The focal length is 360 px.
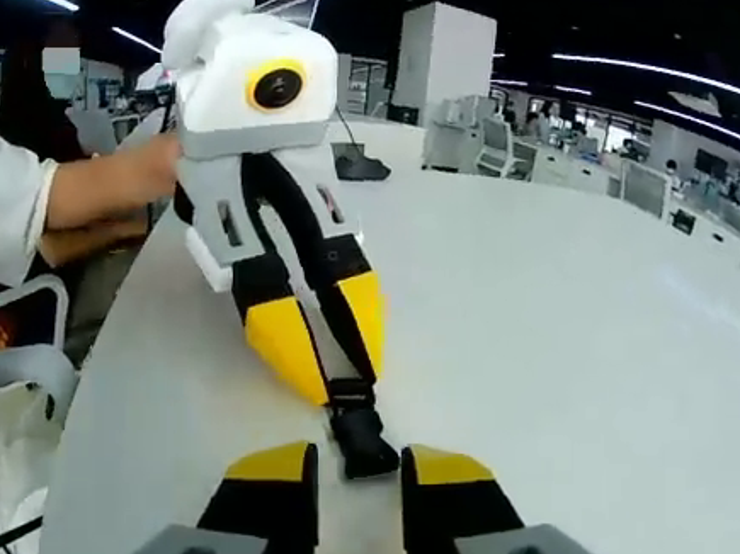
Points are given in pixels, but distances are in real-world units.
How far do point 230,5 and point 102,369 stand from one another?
0.190 m

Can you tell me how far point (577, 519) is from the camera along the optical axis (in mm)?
104

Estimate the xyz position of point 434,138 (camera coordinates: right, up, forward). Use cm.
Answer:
(89.7, 192.5, 466.7)

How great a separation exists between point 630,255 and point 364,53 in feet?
18.883

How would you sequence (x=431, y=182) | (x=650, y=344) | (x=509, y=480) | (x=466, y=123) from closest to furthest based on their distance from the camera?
(x=509, y=480) → (x=650, y=344) → (x=431, y=182) → (x=466, y=123)

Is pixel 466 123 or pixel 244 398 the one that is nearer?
pixel 244 398

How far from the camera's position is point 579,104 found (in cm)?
457.9

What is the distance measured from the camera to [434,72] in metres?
4.249

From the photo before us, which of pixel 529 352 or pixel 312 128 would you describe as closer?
pixel 312 128

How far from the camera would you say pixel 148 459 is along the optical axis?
0.108 m

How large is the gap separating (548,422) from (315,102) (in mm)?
195

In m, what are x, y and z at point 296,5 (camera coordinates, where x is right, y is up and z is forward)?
(-0.171, 0.661, 0.674)

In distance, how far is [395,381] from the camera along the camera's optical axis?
173 millimetres

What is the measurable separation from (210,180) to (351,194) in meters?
0.331

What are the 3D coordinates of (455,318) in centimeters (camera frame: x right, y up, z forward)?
(5.6, -2.7, 23.2)

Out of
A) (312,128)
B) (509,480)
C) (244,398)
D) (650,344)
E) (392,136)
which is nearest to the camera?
(509,480)

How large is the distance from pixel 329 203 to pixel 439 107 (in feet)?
16.353

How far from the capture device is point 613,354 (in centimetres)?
21.4

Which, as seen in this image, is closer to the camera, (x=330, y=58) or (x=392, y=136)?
(x=330, y=58)

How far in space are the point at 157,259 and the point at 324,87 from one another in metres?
0.195

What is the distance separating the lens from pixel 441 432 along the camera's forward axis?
0.146 metres

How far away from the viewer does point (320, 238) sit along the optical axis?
0.170 metres

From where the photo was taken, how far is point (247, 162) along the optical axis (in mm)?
174
